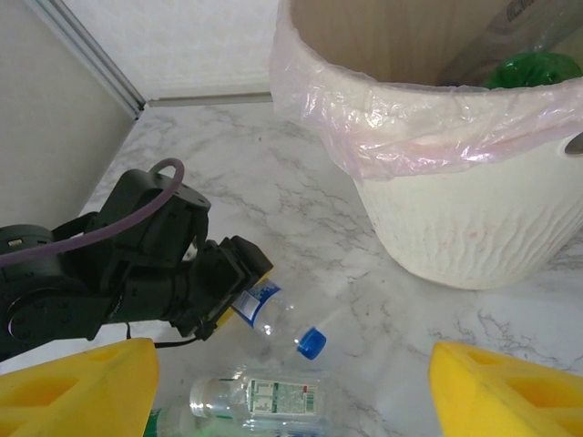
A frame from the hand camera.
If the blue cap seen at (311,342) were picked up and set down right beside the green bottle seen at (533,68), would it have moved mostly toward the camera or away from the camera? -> toward the camera
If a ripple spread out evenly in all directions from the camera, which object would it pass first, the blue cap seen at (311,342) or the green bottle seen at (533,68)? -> the green bottle
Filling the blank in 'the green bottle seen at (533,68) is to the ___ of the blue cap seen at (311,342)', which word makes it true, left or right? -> right
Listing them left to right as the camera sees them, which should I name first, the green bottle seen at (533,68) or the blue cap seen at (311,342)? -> the blue cap
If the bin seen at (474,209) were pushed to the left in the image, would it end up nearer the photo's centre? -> yes
